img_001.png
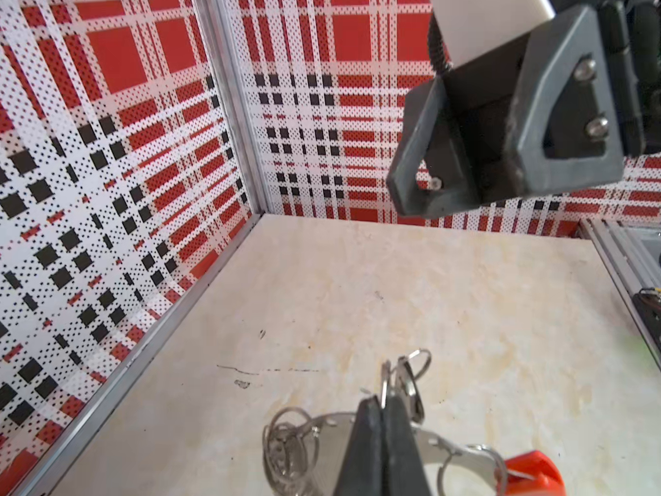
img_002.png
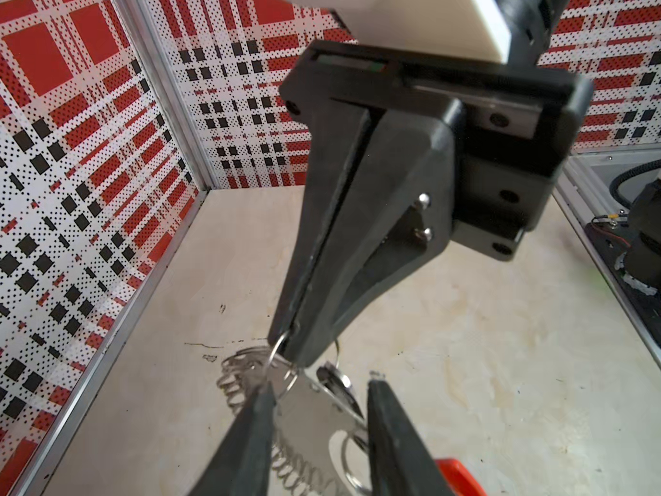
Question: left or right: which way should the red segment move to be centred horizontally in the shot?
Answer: right

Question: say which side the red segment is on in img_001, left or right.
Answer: left

